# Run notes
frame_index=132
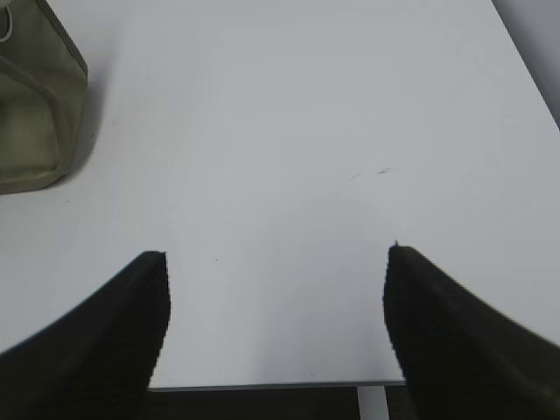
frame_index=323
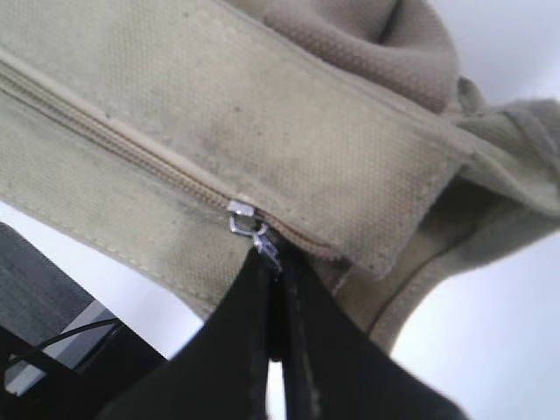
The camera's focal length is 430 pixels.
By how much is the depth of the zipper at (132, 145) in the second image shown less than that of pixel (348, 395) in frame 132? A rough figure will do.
8 inches
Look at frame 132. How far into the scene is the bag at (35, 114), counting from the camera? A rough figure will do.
about 15 inches
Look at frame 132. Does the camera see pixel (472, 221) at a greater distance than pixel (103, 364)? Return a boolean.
true
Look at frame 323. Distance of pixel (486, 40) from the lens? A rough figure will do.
about 10 inches
